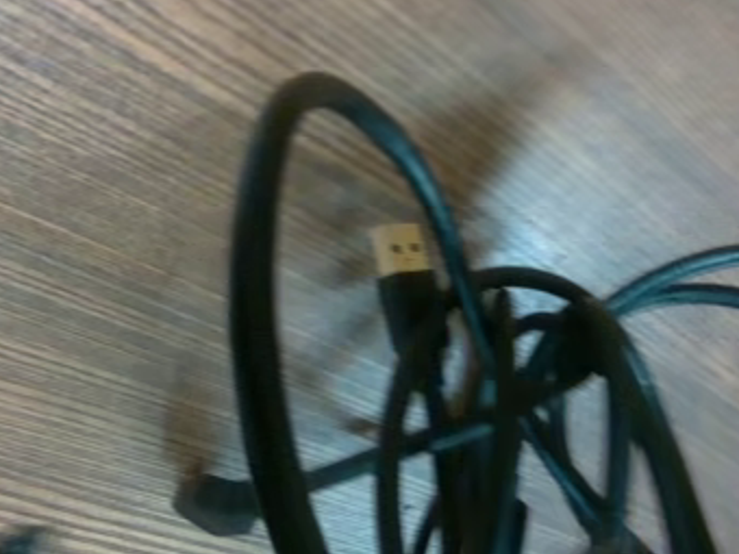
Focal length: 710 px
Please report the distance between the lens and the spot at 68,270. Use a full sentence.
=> The z-distance from the camera to the spot at 68,270 is 17.3 centimeters.
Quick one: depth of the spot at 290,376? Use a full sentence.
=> From where the picture was taken, the spot at 290,376 is about 21.1 centimeters away.
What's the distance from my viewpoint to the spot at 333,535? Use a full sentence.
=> The range from the camera to the spot at 333,535 is 24.9 centimeters.
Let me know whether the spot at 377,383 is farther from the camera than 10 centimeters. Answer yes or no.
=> Yes
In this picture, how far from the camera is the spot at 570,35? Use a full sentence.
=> The camera is separated from the spot at 570,35 by 19.4 centimeters.
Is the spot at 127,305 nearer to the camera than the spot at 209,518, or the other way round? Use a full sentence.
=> Of the spot at 209,518 and the spot at 127,305, the lower depth value goes to the spot at 127,305.
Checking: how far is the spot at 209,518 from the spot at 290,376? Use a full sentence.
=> Measured point to point, the spot at 209,518 and the spot at 290,376 are 5.6 centimeters apart.
